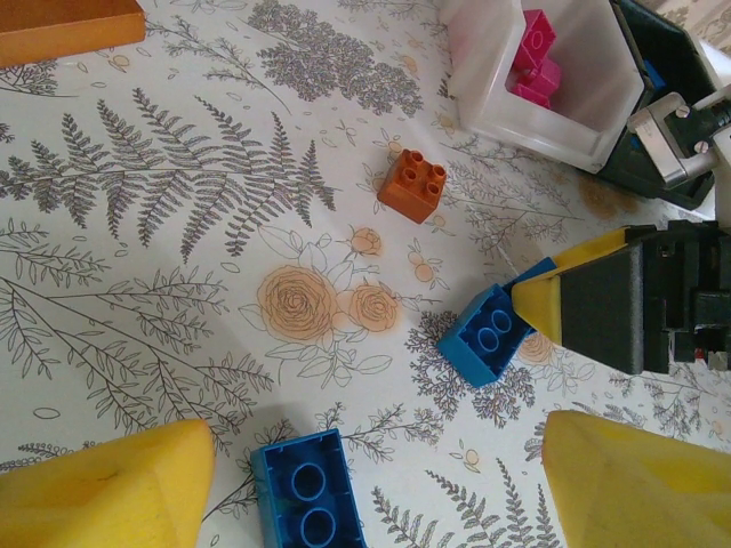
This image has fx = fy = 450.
Operator: Spin the picture half a turn in its own plane. Which side of the pink lego seen at (544, 80) is the glossy two-stud blue brick seen at (308, 510) on then, left or right?
Robot: Right.
Operator: Should the photographer's focus distance for the glossy two-stud blue brick seen at (308, 510) be set farther or nearer compared with that for the pink lego seen at (544, 80)?
Robot: Nearer.
Operator: If the photo were rotated 90 degrees counterclockwise, would the pink lego seen at (544, 80) appear above or below the glossy two-stud blue brick seen at (308, 510)?
Robot: Above.
